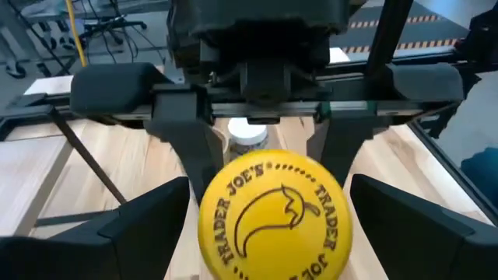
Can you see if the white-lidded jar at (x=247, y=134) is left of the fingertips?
Yes.

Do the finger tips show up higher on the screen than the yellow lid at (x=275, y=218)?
Yes.

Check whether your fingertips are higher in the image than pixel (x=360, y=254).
Yes.

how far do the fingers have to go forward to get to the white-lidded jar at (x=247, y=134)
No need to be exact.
About 17 cm.

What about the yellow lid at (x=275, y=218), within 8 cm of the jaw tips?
Yes.

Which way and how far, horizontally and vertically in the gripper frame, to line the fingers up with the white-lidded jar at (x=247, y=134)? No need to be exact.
1 cm to the left, then 3 cm down.

